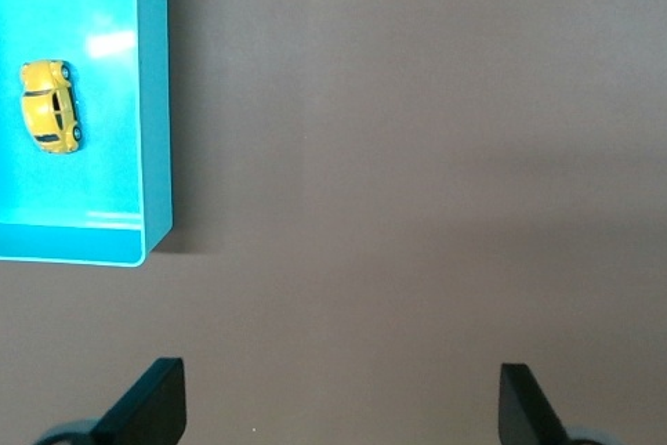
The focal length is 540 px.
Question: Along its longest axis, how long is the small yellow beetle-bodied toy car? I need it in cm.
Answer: 10.2

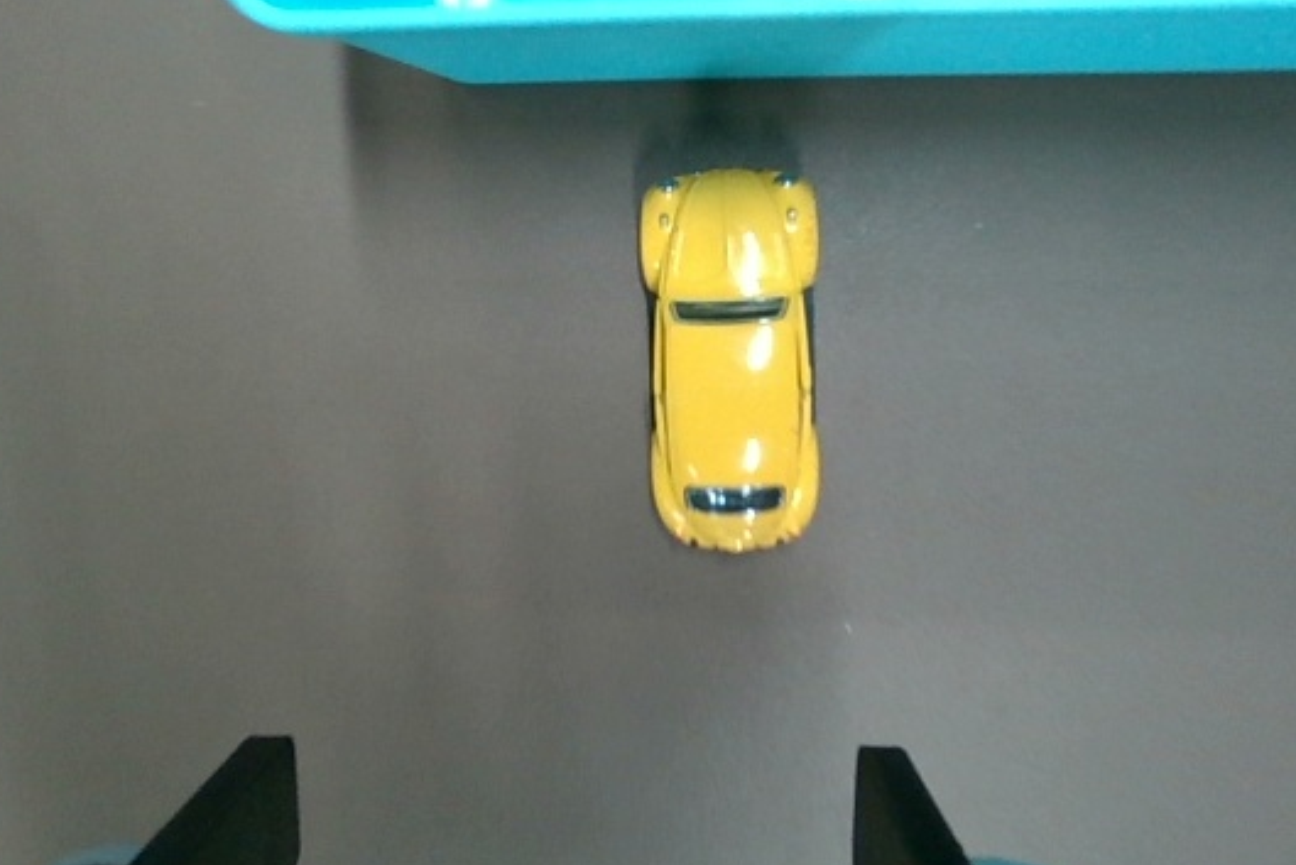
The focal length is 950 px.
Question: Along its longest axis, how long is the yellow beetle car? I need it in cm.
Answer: 10.2

